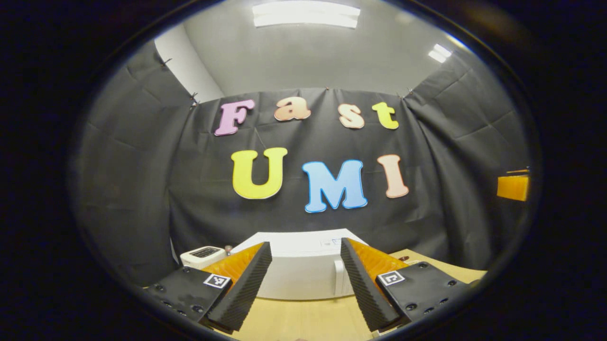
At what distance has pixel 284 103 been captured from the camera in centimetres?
105.1

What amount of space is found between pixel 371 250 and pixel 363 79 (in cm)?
284.0

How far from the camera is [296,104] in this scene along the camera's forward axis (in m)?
1.043

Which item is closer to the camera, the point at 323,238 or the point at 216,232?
the point at 323,238

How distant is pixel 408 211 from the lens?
0.737 meters

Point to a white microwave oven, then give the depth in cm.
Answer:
[303,272], 33.9 cm

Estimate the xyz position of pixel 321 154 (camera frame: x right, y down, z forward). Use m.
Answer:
(0.107, -0.121, 0.884)

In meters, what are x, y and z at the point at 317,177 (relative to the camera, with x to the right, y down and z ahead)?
(0.082, 0.032, 0.833)

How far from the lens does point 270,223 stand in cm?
74.8

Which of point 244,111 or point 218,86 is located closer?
point 244,111

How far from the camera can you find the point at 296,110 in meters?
1.018

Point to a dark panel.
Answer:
[203,255]

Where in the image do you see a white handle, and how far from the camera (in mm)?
(338, 277), 330 mm

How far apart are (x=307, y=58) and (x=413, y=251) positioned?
2.867 m

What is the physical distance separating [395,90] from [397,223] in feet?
8.905

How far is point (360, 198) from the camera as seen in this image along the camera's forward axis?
2.603 feet

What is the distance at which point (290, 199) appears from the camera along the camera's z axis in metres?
0.793

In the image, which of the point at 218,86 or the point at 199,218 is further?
the point at 218,86

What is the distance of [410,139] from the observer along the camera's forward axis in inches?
37.20

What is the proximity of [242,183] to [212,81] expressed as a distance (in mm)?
2631
